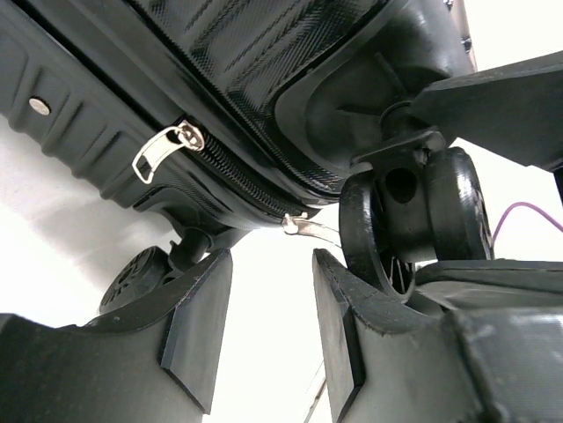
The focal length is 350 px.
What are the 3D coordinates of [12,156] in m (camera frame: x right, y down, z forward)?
(-0.163, -0.036, 0.205)

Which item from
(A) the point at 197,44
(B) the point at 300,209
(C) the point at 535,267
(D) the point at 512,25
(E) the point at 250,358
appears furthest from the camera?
(D) the point at 512,25

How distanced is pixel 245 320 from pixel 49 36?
0.773 feet

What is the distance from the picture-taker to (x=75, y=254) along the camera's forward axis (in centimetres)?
21.4

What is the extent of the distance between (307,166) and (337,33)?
60 mm

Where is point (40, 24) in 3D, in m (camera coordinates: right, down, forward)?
(-0.087, -0.069, 0.122)

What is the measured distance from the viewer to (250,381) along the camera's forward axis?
279mm

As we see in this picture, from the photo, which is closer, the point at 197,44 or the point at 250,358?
the point at 197,44

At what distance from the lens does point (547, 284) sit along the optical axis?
0.266 ft

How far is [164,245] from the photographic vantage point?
26.0 centimetres

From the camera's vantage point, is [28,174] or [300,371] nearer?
[28,174]

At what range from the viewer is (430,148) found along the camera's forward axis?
0.414 ft

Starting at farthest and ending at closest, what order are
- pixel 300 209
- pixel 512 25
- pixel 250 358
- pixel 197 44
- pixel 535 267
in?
pixel 512 25
pixel 250 358
pixel 300 209
pixel 197 44
pixel 535 267

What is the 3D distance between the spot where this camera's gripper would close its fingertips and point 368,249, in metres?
0.045

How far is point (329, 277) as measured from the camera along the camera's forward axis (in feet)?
0.346

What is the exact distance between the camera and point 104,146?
16.8cm

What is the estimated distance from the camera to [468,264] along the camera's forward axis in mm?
93

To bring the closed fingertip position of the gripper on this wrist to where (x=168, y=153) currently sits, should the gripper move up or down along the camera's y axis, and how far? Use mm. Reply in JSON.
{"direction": "up", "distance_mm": 44}

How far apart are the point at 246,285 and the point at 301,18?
237mm

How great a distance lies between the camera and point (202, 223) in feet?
0.736

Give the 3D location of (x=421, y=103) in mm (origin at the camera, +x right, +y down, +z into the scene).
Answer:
(51, -42, 127)

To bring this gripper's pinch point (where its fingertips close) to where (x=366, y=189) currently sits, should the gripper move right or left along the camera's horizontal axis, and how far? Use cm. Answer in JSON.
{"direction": "right", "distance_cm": 3.7}

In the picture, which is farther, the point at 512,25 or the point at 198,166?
the point at 512,25

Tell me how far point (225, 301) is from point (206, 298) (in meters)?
0.033

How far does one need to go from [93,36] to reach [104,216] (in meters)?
0.141

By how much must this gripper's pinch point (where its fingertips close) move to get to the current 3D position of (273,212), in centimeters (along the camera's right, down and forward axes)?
(0.0, -1.8, 2.6)

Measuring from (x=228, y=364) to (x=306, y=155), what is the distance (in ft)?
0.628
